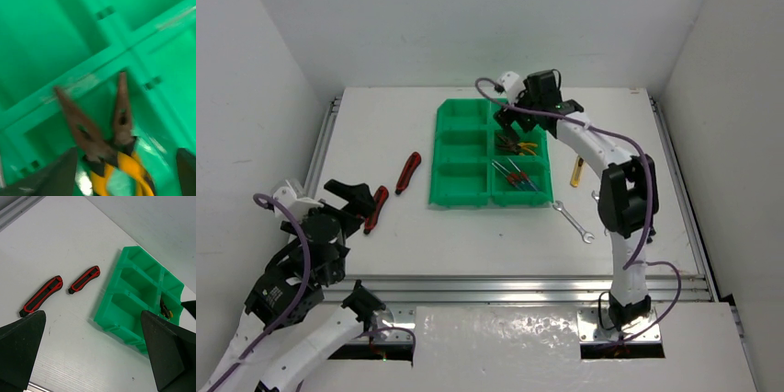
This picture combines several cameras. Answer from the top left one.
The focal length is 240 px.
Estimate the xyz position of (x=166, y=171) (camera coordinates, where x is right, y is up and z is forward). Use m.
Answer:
(0.082, -0.088, 0.276)

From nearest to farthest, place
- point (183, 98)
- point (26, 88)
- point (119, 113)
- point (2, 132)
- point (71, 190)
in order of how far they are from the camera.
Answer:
point (71, 190) < point (2, 132) < point (119, 113) < point (26, 88) < point (183, 98)

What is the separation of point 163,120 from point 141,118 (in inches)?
2.04

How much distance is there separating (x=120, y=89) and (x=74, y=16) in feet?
0.30

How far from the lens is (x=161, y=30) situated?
21.0 cm

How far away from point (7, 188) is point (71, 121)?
10.3 centimetres

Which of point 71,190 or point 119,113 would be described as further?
point 119,113

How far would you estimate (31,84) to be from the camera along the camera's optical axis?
0.875 ft

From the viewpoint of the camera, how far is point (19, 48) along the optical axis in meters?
0.27

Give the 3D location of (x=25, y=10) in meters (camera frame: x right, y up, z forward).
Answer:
(-0.075, 0.091, 0.271)

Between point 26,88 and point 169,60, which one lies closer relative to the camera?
point 26,88

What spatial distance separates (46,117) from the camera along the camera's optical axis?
19.2 cm

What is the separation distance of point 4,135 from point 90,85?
74 mm

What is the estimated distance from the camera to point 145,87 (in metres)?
0.20

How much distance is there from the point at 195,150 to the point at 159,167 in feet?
0.26

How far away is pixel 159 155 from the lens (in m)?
0.28

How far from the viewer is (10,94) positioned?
0.26m

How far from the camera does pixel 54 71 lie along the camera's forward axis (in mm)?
271

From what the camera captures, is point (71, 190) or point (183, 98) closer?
point (71, 190)

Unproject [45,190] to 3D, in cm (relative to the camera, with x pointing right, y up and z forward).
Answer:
(-2.0, -3.5, 9.4)

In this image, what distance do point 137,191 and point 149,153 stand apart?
4.5 centimetres

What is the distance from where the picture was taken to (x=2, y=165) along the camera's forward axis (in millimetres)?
186

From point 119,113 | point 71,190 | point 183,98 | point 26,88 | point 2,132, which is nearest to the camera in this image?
point 71,190
